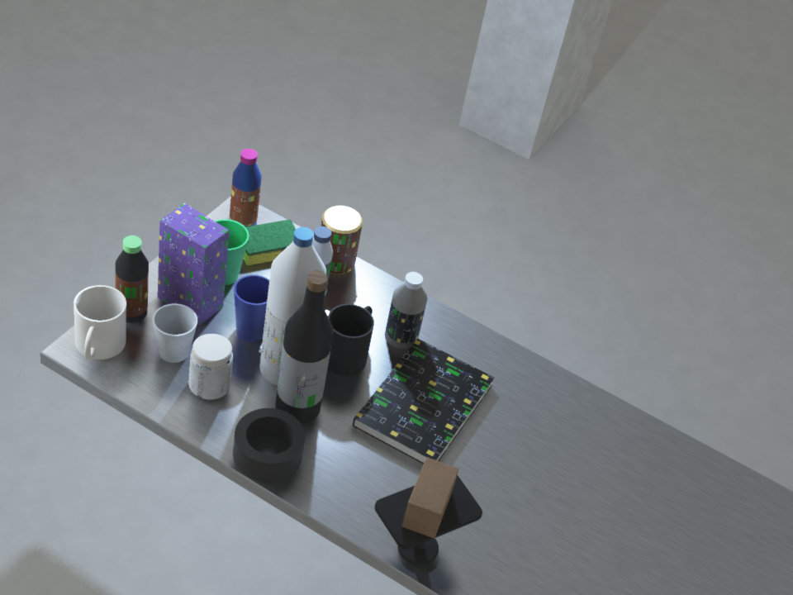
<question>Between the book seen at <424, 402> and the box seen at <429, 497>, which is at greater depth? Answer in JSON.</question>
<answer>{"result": "book"}</answer>
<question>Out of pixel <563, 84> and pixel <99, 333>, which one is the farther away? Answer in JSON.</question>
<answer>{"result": "pixel <563, 84>"}</answer>
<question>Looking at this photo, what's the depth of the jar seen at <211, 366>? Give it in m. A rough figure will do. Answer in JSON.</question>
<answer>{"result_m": 2.1}</answer>
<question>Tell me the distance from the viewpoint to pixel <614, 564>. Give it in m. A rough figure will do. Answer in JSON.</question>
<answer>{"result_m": 2.0}</answer>
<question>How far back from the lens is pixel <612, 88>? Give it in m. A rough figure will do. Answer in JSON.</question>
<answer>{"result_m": 4.6}</answer>
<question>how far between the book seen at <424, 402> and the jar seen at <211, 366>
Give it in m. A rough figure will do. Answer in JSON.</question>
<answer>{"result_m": 0.4}</answer>
